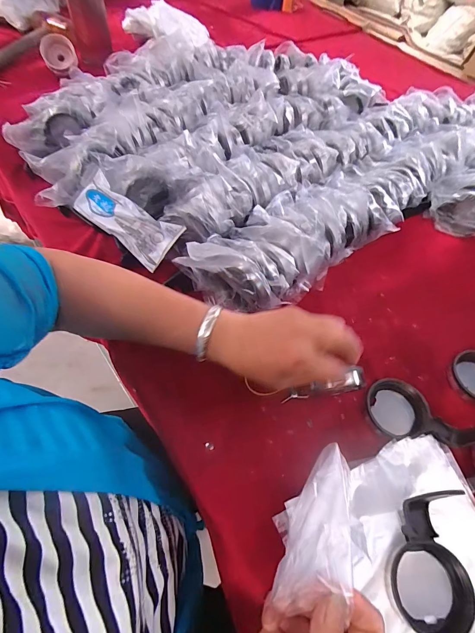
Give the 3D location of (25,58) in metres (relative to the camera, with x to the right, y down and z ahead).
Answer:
(-0.498, -0.604, 0.788)

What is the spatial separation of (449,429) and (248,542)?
0.25 m

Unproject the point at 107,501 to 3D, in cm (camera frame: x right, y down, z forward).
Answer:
(-10.5, 14.9, 27.0)

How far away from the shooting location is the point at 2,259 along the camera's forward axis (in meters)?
0.29

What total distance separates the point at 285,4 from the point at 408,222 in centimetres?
109.5

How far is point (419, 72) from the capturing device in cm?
114.0

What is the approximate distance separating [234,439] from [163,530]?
112 millimetres

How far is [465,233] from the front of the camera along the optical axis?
1.974ft

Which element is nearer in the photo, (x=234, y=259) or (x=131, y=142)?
(x=234, y=259)

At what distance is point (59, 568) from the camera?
0.736 feet

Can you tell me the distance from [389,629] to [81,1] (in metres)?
1.26

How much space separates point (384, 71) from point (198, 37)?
0.70 m

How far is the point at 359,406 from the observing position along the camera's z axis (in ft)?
1.35

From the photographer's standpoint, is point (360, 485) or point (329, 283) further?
point (329, 283)

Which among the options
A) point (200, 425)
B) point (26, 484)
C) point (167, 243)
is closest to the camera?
point (26, 484)

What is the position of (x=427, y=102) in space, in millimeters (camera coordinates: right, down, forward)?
(400, -449, 705)

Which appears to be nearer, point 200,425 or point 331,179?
point 200,425

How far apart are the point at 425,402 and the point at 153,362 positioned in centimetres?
32.6

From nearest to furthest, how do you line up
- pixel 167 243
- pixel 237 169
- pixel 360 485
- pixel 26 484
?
pixel 26 484, pixel 360 485, pixel 167 243, pixel 237 169

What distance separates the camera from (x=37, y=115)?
0.57 meters

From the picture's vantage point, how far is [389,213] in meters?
0.54

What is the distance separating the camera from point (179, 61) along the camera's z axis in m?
0.76

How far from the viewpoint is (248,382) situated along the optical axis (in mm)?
408
